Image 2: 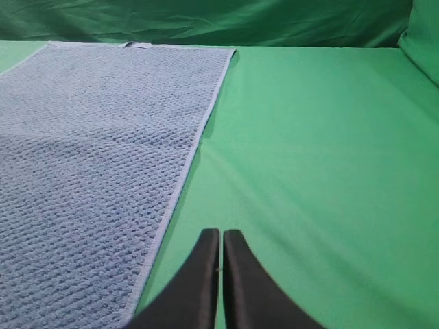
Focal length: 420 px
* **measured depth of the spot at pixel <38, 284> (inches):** 11.7
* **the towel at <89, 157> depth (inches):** 16.2
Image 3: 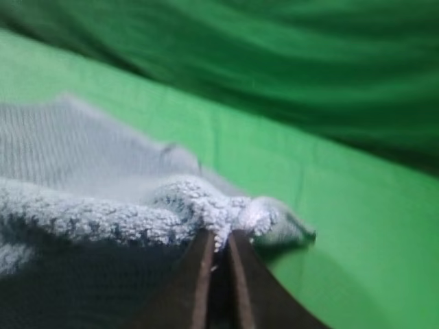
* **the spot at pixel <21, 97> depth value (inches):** 22.5
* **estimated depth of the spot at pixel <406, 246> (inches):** 19.3
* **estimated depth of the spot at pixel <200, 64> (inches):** 23.2
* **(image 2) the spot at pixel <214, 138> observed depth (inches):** 17.5
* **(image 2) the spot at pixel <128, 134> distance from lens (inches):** 17.6
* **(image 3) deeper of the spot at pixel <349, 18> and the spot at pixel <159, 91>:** spot at pixel <159, 91>
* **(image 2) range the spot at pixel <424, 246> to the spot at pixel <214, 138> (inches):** 8.8
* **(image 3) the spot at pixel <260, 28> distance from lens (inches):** 19.8
